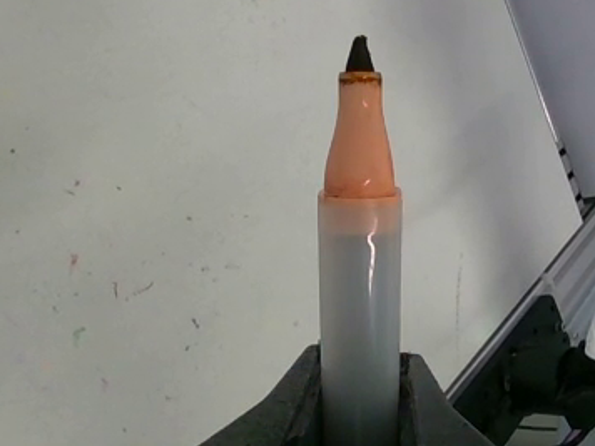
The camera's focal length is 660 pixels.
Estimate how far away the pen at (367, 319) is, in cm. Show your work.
Real span ≈ 1.3 cm
Endpoints: (321, 319), (398, 319)
Span in the image = 398 − 321 = 77 px
Depth = focal length × real span ÷ span in the image = 660 × 1.3 ÷ 77 = 11.1 cm
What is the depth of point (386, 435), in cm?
11.7
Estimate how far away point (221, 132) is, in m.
0.417
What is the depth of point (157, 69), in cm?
38.7
